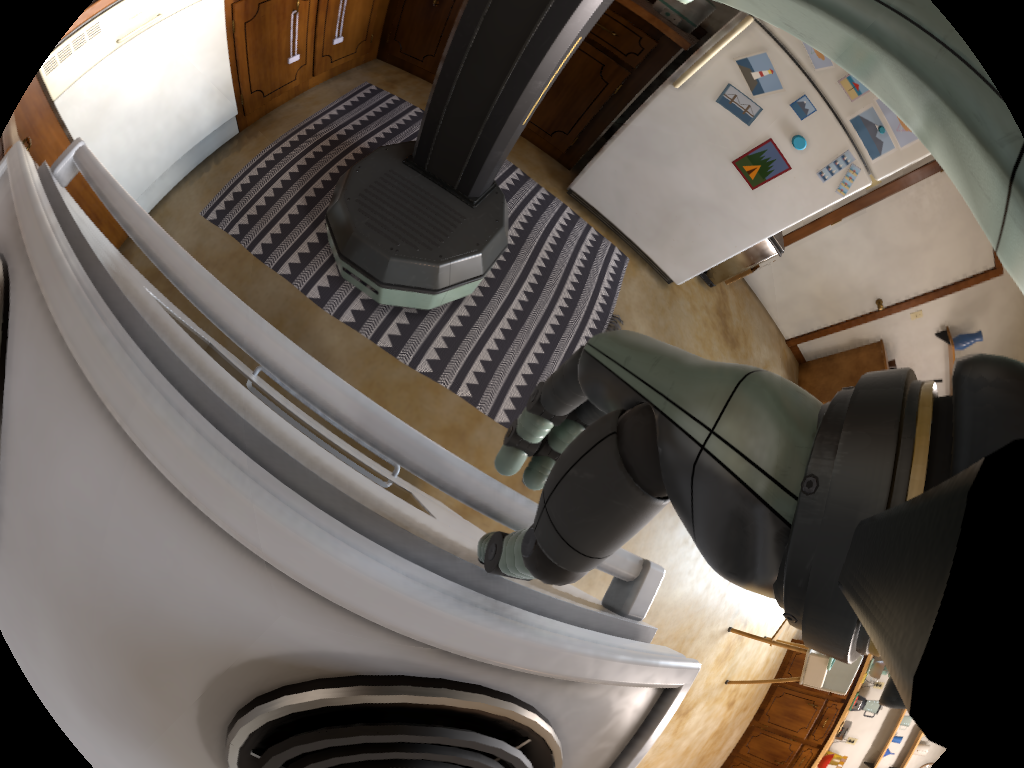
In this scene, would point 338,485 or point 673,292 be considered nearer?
point 338,485

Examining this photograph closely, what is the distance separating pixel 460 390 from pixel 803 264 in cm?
234.6

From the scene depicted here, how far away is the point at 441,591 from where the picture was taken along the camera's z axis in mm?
121

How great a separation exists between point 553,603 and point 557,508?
0.401 ft

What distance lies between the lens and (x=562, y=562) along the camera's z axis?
0.102 m

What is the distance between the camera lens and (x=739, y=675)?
4.665 feet

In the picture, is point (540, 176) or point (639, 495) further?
point (540, 176)

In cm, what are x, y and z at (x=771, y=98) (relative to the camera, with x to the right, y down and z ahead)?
(81.7, -89.9, 57.8)

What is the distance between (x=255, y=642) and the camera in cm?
8.0

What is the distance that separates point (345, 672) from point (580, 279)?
1.422 m

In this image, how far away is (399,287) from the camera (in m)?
0.866

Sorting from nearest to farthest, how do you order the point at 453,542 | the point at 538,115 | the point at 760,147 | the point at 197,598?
the point at 197,598
the point at 453,542
the point at 760,147
the point at 538,115

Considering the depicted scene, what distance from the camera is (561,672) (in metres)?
0.117

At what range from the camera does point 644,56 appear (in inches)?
31.91

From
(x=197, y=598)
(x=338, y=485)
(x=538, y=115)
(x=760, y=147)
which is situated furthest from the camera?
(x=538, y=115)

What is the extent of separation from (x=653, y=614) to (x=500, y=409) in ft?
3.857

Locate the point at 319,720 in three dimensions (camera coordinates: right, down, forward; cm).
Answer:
(-8.3, 14.5, 7.8)

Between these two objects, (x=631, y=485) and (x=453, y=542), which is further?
(x=453, y=542)

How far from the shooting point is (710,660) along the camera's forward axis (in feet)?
4.326

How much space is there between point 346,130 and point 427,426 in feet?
4.251

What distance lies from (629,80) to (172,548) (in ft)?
5.512

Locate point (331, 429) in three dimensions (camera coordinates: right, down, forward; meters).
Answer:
(-0.524, 0.132, 0.895)

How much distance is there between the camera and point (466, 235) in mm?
888
